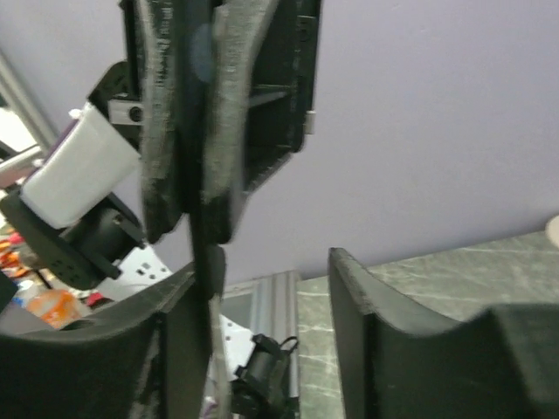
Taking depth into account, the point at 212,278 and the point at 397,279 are 66.2 cm apart.
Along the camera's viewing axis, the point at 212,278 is 10.7 cm out.
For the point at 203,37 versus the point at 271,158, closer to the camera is the point at 203,37.
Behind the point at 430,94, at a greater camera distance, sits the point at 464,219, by 13.4 cm.
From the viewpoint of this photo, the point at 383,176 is 67.8 cm away.
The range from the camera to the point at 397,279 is 71.2 cm.
